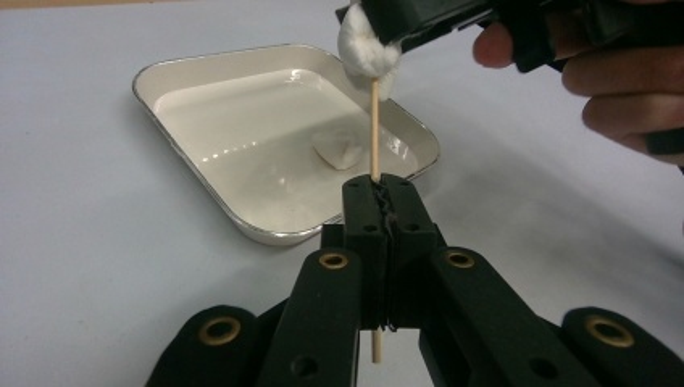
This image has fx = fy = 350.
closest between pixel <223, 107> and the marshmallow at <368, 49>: The marshmallow at <368, 49>
